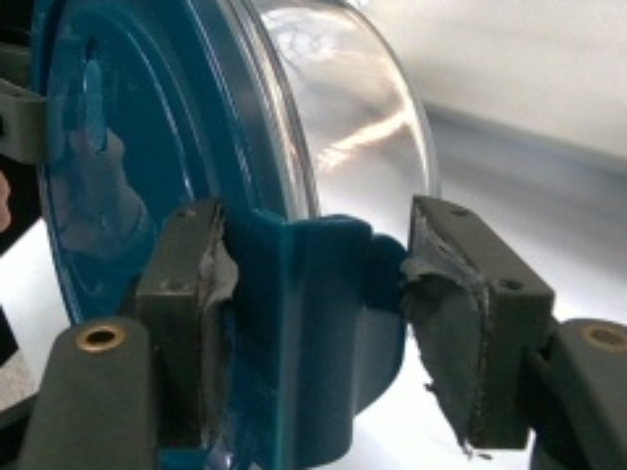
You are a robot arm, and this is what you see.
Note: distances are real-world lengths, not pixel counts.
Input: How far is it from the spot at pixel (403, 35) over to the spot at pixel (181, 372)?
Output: I'd say 38.1 centimeters.
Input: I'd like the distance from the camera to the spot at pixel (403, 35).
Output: The depth is 40.6 centimeters.
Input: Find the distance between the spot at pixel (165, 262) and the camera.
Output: Around 7.5 centimeters.
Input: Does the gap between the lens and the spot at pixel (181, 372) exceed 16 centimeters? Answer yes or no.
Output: No
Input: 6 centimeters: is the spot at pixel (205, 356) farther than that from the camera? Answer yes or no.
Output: Yes
